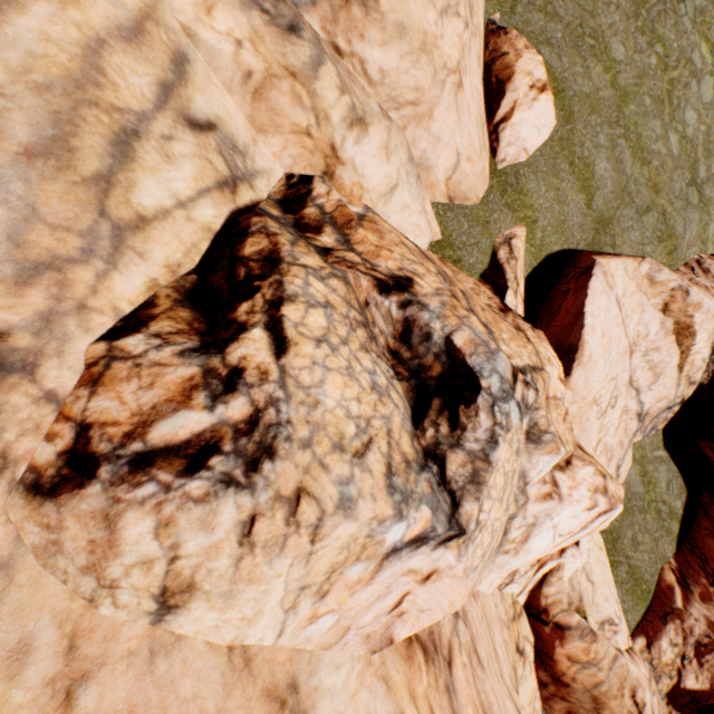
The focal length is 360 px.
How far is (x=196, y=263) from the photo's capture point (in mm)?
4203

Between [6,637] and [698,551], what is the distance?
18179 millimetres

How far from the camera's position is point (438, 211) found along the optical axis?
845 centimetres

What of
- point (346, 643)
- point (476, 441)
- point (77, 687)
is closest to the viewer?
point (77, 687)

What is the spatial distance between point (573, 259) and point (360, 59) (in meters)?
7.48

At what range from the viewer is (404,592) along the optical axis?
3656mm

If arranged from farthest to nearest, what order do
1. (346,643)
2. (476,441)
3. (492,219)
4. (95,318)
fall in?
(492,219)
(476,441)
(346,643)
(95,318)

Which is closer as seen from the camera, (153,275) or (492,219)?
(153,275)

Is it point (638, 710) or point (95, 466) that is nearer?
point (95, 466)

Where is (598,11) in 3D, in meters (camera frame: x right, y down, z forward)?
(7.82, -11.18, 11.55)

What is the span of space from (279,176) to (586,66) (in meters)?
11.7

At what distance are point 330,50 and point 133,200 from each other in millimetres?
4027

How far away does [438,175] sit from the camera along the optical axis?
8242mm

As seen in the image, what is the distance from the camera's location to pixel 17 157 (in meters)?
2.97

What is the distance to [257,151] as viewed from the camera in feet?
17.4

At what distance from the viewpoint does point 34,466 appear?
9.04 feet

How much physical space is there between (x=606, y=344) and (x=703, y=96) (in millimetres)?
12262

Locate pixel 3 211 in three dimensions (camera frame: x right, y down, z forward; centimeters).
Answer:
(-285, -117, 288)

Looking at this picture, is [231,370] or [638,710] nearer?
[231,370]

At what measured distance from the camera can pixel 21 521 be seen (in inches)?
104

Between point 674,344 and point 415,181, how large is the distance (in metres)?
10.6

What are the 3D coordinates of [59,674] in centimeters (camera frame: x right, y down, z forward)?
(-199, 212, 238)

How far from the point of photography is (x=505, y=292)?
8.14m
